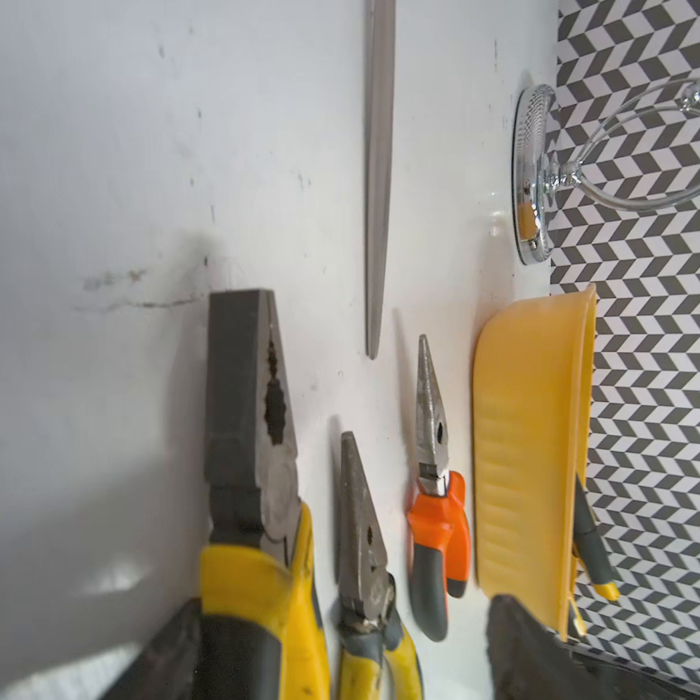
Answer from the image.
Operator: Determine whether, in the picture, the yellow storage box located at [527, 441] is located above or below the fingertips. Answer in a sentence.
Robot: In the picture, the yellow storage box located at [527, 441] is above the fingertips.
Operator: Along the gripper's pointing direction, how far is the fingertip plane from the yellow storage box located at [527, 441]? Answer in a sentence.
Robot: Looking down the gripper's axis, the fingertips are behind the yellow storage box located at [527, 441] by 6.1 in.
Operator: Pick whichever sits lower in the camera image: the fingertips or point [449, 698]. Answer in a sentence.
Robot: Point [449, 698] is lower in the camera image.
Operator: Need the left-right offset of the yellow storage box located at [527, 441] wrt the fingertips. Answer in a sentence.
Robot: The left/right displacement of the yellow storage box located at [527, 441] relative to the tool tip is 5.1 in right.
